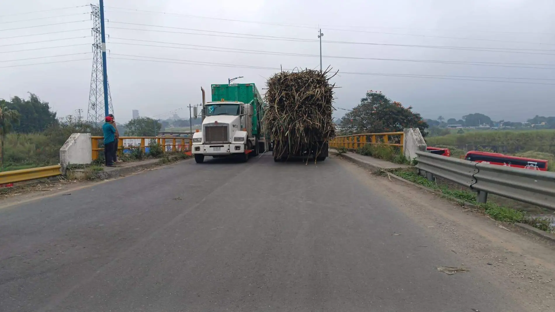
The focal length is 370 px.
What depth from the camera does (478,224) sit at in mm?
6008

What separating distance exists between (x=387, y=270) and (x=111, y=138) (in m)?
11.3

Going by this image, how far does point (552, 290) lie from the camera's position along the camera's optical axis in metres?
3.67

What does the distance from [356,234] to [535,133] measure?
14977 mm

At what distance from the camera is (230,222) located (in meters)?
6.22

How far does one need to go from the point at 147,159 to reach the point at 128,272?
42.6 feet

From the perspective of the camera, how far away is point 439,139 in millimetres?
22375

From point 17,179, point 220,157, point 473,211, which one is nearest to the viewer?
point 473,211

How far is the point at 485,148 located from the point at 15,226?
55.1ft

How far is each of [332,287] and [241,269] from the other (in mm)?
1073

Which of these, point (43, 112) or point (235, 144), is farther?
point (43, 112)

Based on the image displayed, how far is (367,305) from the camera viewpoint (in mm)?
3404

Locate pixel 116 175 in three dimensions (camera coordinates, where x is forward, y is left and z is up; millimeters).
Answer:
(12125, 5245, -643)

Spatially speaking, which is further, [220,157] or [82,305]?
[220,157]

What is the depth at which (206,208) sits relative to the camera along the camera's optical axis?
286 inches

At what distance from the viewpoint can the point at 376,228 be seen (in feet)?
19.2

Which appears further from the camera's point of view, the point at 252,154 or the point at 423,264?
the point at 252,154

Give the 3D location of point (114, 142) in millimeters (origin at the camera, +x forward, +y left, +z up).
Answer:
(13000, 5695, 465)

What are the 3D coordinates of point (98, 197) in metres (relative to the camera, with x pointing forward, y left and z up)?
(8.44, 4.05, -0.94)

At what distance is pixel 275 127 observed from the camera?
15352mm

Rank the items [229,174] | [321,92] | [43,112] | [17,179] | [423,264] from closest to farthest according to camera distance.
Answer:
[423,264], [17,179], [229,174], [321,92], [43,112]

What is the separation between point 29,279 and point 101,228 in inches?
77.7

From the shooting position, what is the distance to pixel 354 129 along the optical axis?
3178 centimetres
